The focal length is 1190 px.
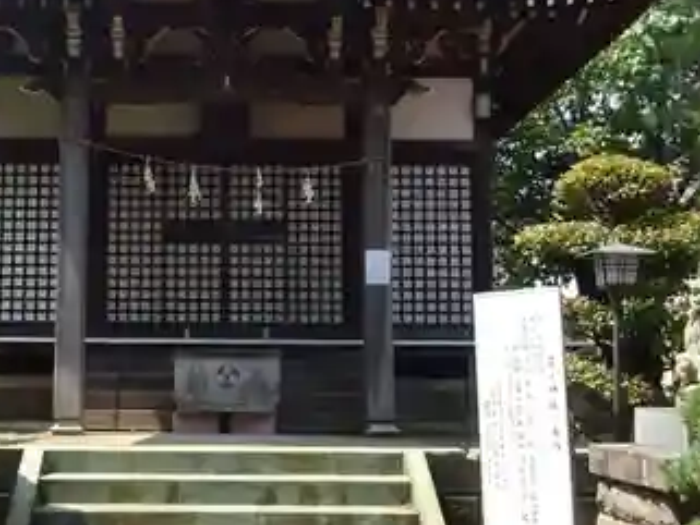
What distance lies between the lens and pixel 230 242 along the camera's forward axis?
12.0m

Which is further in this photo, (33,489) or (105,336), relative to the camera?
(105,336)

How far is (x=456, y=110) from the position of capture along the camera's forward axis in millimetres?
12492

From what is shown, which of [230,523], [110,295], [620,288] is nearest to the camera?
[230,523]

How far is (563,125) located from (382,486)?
1512 centimetres

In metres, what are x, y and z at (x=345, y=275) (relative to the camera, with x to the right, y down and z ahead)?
(-0.05, 0.13, 12.09)

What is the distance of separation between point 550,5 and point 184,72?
132 inches

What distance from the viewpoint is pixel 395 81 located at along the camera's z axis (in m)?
11.1

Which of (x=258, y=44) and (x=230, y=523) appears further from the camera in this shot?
(x=258, y=44)

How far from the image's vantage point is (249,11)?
10665 mm

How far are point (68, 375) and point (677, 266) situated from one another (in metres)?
5.80

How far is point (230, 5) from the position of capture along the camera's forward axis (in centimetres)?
1054

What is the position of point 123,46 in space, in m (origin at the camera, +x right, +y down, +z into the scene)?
(-2.05, -1.96, 10.56)

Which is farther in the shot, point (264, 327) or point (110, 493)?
point (264, 327)

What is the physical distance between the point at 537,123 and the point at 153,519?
15.7 meters

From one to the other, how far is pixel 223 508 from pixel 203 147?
506cm

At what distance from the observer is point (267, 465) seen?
327 inches

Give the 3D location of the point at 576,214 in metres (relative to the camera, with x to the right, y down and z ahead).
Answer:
(2.32, -0.50, 12.57)

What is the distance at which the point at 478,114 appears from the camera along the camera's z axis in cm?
1243

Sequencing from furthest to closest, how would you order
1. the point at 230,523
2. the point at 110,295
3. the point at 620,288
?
the point at 110,295, the point at 620,288, the point at 230,523

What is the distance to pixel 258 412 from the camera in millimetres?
11060

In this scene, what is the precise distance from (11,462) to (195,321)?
4.04 metres

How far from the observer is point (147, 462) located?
8.25m
